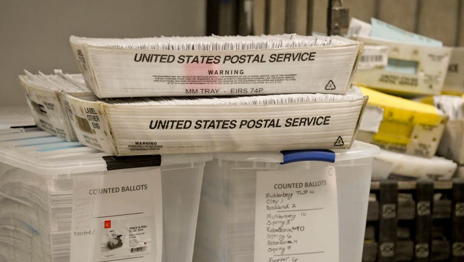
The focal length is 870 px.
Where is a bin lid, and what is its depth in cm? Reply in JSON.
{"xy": [308, 154], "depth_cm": 176.9}
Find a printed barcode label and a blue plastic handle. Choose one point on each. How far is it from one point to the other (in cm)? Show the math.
Printed barcode label: at (373, 57), depth ≈ 259.6 cm
Blue plastic handle: at (308, 156), depth ≈ 176.8 cm
Offset across the image ≈ 38.0 cm
Depth offset = 259.6 - 176.8 = 82.8 cm
Straight-line distance = √(offset across the image² + depth offset²) = √(38.0² + 82.8²) = 91.1 cm
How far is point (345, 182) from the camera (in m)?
1.86
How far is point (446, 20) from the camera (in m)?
3.27
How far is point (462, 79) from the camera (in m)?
2.76
